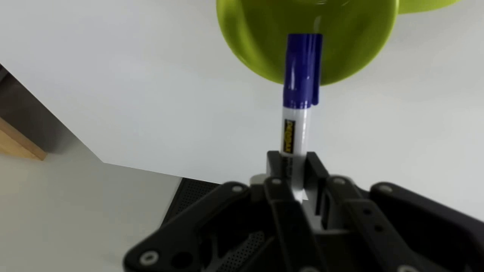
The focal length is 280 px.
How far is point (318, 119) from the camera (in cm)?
32.9
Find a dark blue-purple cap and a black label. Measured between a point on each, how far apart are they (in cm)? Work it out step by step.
Dark blue-purple cap: pixel (304, 44), depth ≈ 13.7 cm
Black label: pixel (289, 123), depth ≈ 15.1 cm
Gap in the image plane ≈ 3.9 cm
Depth gap = 15.1 - 13.7 = 1.4 cm
Total distance = √(gap in the image plane² + depth gap²) = √(3.9² + 1.4²) = 4.1 cm
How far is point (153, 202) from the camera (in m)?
0.875
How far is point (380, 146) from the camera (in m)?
0.336
